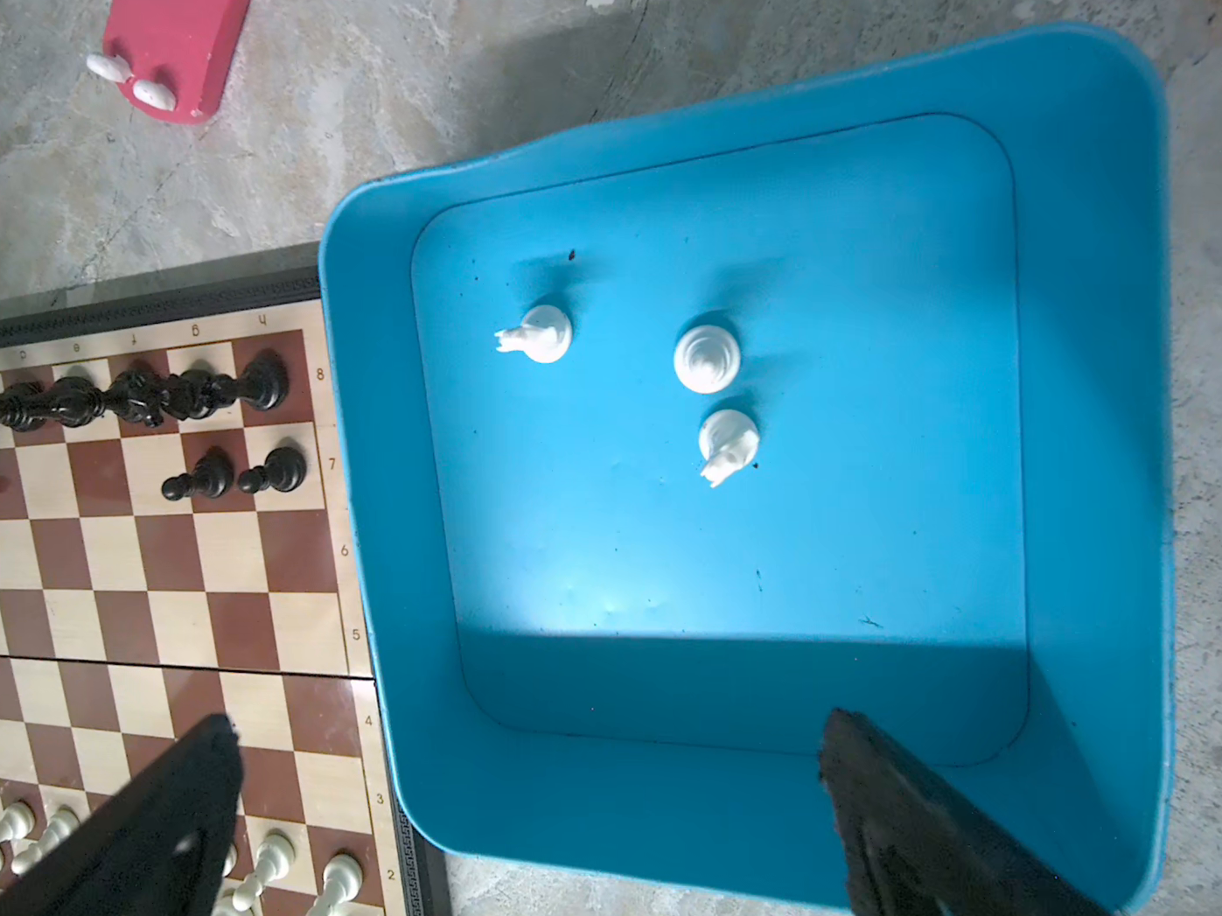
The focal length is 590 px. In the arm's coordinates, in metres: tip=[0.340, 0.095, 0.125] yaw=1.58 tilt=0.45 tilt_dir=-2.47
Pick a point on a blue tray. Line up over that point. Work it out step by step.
Blue tray: pixel (1083, 348)
Going straight down, the gripper lands at: (615, 527)
Offset right in the picture: about 0.111 m
Offset up in the picture: about 0.059 m
Picture right, in the arm's axes = (cos(yaw), sin(yaw)) = (cos(1.58), sin(1.58)) = (-0.009, 1.000)
Picture up, in the arm's axes = (-sin(yaw), cos(yaw)) = (-1.000, -0.009)
Move = offset right * picture right + offset up * picture up = 0.111 * (-0.009, 1.000) + 0.059 * (-1.000, -0.009) = (-0.060, 0.110) m
Goal = tip + move = (0.340, 0.095) + (-0.060, 0.110) = (0.280, 0.205) m
Length of the move = sqrt((-0.060)^2 + 0.110^2) = 0.125 m
Lined up before moving (within 0.02 m)? 0.125 >= 0.02, so no
